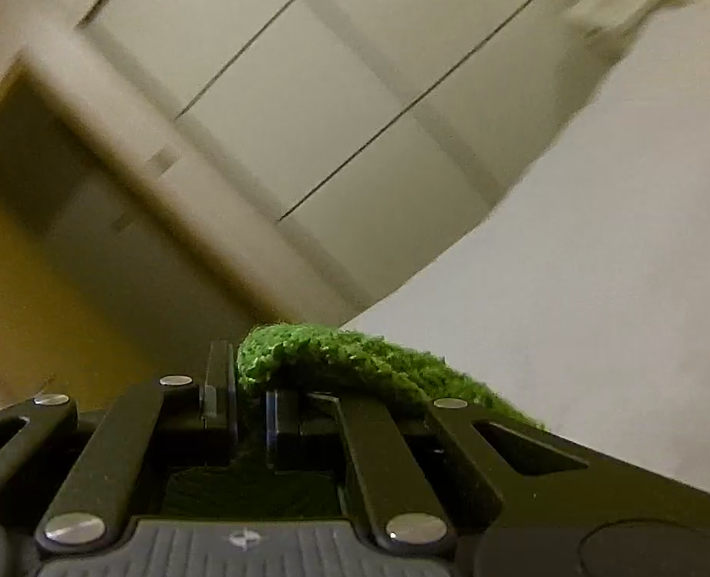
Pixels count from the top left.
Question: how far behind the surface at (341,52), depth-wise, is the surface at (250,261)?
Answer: Around 1.4 ft.

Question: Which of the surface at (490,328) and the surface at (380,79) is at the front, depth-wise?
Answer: The surface at (490,328).

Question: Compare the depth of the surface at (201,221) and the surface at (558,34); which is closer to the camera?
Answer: The surface at (558,34).

